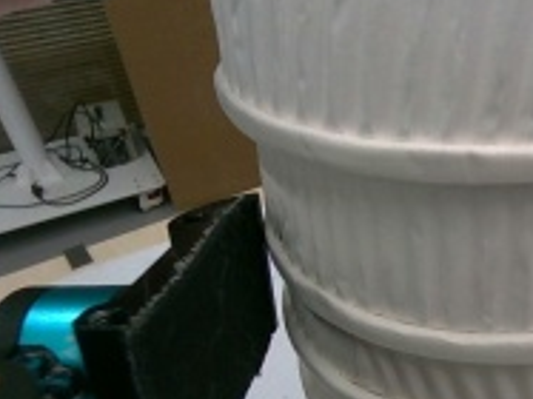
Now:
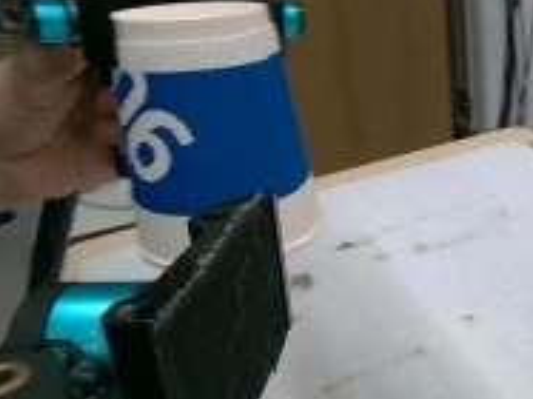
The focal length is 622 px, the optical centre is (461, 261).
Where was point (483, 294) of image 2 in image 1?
hidden
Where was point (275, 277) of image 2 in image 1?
on the gripper
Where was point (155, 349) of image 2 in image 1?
on the gripper
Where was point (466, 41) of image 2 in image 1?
hidden
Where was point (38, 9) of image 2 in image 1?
out of view
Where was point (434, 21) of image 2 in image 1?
out of view
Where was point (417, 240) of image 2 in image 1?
hidden
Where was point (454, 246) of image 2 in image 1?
hidden
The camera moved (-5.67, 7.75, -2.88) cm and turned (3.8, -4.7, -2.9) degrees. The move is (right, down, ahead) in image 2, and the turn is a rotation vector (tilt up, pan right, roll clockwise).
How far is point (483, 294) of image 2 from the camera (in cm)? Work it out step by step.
Match in image 1: hidden, so can't triangulate
Estimated depth: about 50.0 cm
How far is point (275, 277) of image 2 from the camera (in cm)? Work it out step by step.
Match in image 1: it moves with the camera, so can't triangulate
Estimated depth: about 10.0 cm
